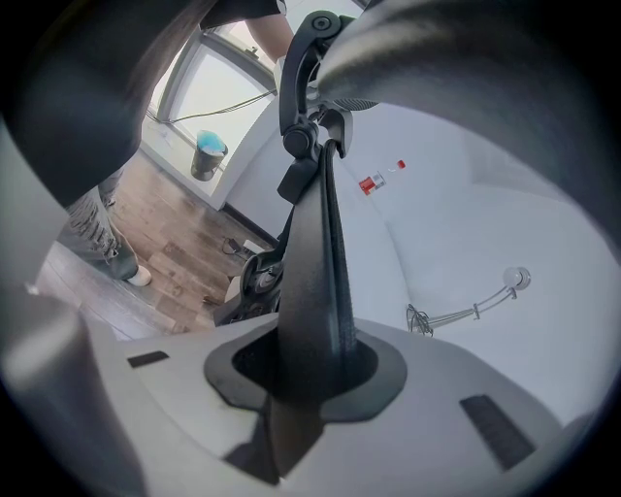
**Give me the depth of the blue bin seen at 210,153. In cm, please. Answer in JSON.**
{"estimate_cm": 75.9}

**In the actual world, point 202,318 is how far from the blue bin seen at 210,153? In cm, please. Answer in JSON.**
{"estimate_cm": 104.2}

**Which sits further from the lens, point 263,116 or point 391,232? Answer in JSON.**
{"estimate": "point 391,232"}

**In this picture, how far from the camera is point 202,318? In cm, please. Answer in JSON.**
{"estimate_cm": 69.5}

**How far is point 353,206 located from point 391,201? In cm, please. Answer in JSON.**
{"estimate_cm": 52.8}

**How far from the camera would you say point 384,165 is? In cm, please. Answer in JSON.**
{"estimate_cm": 68.9}

